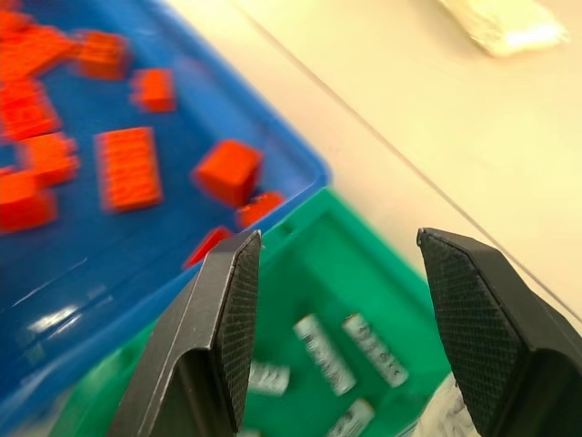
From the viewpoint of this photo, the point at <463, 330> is 3.1 in away.
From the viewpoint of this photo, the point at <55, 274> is 8.5 in away.
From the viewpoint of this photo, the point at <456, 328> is 3.2 in away.
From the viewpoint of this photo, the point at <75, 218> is 9.1 in away.
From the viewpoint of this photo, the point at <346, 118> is 11.9 in away.
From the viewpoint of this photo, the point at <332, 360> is 8.3 in away.
